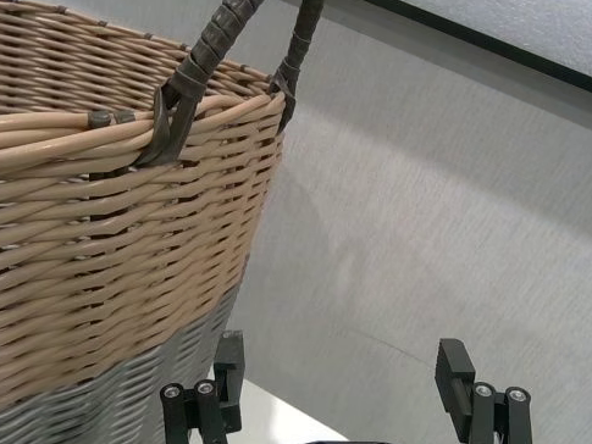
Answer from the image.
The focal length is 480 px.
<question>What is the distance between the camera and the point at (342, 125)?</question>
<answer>Around 517 mm.</answer>
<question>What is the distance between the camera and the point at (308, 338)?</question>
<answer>Around 628 mm.</answer>
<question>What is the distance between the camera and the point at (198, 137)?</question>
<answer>Around 189 mm.</answer>
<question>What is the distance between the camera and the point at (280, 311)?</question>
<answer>Around 629 mm.</answer>
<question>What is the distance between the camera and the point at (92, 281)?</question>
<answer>Around 181 mm.</answer>
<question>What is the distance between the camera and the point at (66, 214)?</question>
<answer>Around 157 mm.</answer>
